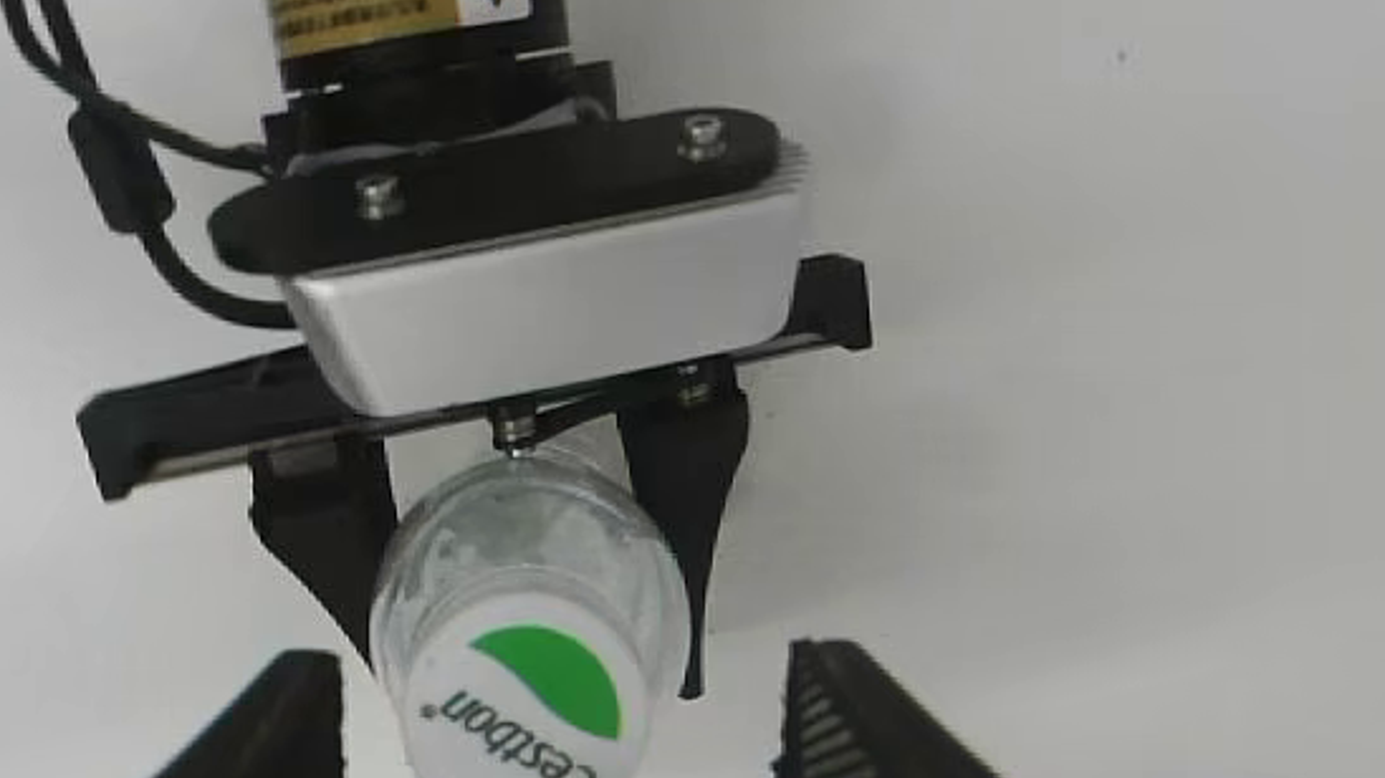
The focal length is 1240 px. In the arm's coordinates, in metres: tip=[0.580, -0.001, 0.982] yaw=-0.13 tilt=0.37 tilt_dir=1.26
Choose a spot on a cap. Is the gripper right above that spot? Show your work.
Cap: at (514, 716)
Where the gripper would land: (544, 656)
Offset right in the picture: about -0.004 m
Offset up in the picture: about -0.009 m
Picture right, in the arm's axes = (cos(yaw), sin(yaw)) = (cos(-0.13), sin(-0.13)) = (0.992, -0.130)
Picture up, in the arm's axes = (-sin(yaw), cos(yaw)) = (0.130, 0.992)
Move = offset right * picture right + offset up * picture up = -0.004 * (0.992, -0.130) + (-0.009) * (0.130, 0.992) = (-0.005, -0.008) m
New position = tip + move = (0.580, -0.001) + (-0.005, -0.008) = (0.575, -0.009) m
Length of the move = sqrt((-0.005)^2 + (-0.008)^2) = 0.009 m
Lined up (within 0.02 m)? 0.009 < 0.02, so yes
